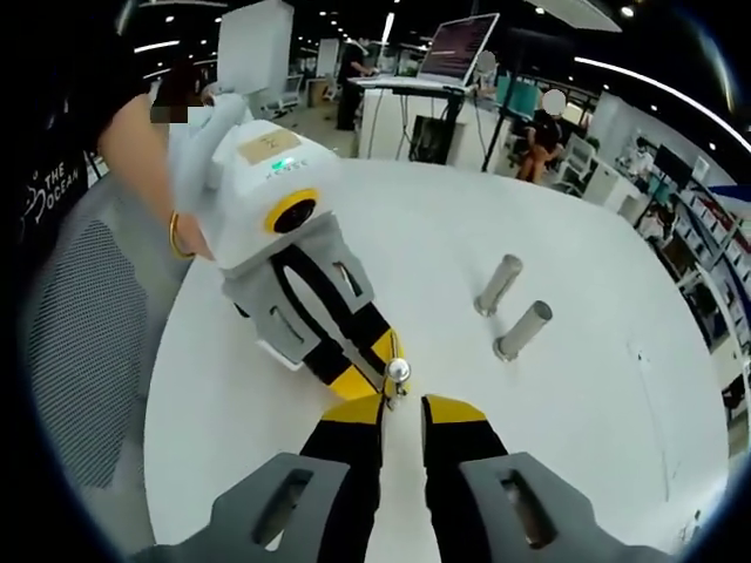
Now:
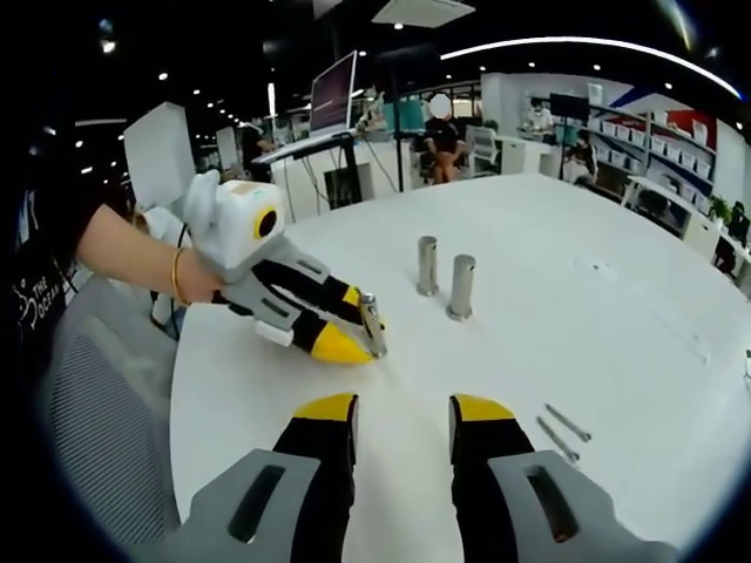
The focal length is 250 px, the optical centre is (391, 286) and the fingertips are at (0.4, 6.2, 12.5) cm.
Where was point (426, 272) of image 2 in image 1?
[494, 291]
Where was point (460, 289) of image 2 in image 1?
[520, 331]
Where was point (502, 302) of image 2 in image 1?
[550, 356]
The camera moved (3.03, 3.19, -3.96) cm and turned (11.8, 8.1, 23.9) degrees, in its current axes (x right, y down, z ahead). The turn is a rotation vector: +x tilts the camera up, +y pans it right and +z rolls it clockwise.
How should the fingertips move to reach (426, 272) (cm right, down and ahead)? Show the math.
In image 1: (494, 291)
Lens distortion: too large to triangulate
Depth ≈ 26.5 cm
Right of the camera = (x - centre x) * depth / focal length = (426 - 391) * 26.5 / 250 = 3.7 cm
Down from the camera = (y - centre y) * depth / focal length = (272 - 286) * 26.5 / 250 = -1.5 cm
From the fingertips = (right, down, depth) - fingertips = (3.7, -1.5, 26.5) - (0.4, 6.2, 12.5) = (3.3, -7.7, 14.0) cm
Is that point where the fingertips would close? no
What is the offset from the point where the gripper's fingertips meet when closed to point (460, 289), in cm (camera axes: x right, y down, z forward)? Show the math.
In image 1: (520, 331)
Lens distortion: noticeable, but triangulation still works here
Corrected for the turn = (520, 331) rotated by (-11.8, -8.1, -23.9) degrees = (500, 332)
Disparity in y = 332 - 289 = 43 px
Pixels from centre = 332 - 286 = 46 px
Depth = (focal length * move down - pixels from centre * move ahead) / disparity = (250 * 3.19 - 46 * (-3.96)) / 43 = (797.5 - (-182.16)) / 43 = 979.66 / 43 = 22.8 cm
Right of the camera ≈ 6.5 cm
Down from the camera ≈ 0.3 cm
From the fingertips = (right, down, depth) - fingertips = (6.5, 0.3, 22.8) - (0.4, 6.2, 12.5) = (6.1, -5.9, 10.3) cm
Is that point where the fingertips would close? no
